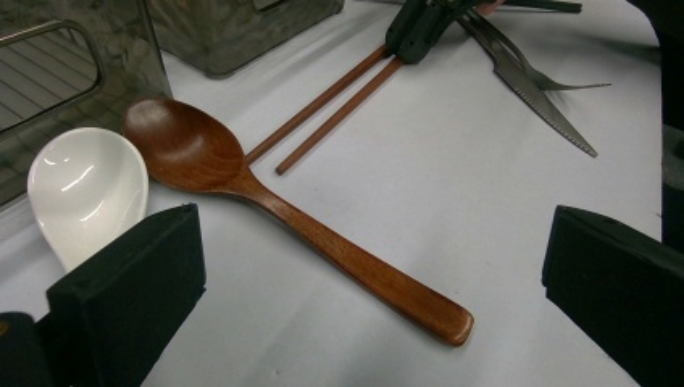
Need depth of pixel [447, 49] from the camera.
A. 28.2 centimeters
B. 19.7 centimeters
A
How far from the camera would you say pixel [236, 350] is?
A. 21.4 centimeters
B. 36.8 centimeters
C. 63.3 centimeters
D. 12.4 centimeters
D
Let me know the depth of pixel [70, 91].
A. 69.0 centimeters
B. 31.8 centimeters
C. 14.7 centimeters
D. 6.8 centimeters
C
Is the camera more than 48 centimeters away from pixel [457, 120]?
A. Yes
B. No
B
